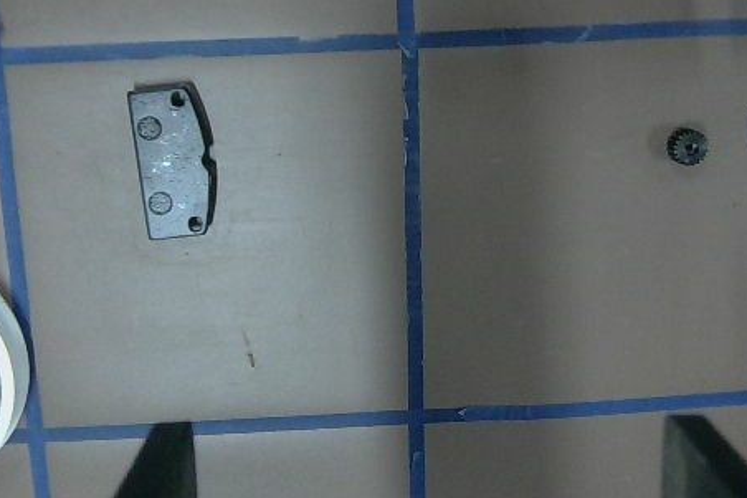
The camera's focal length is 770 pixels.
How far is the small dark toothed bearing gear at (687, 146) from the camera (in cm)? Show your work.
True size ≈ 2.5 cm
Endpoints: (666, 146), (708, 146)
Apparent size = 708 − 666 = 42 px
Depth = focal length × true size / apparent size = 770 × 2.5 / 42 = 45.8 cm
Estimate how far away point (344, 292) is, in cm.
47.6
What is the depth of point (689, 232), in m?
0.476
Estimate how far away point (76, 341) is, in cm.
47.7
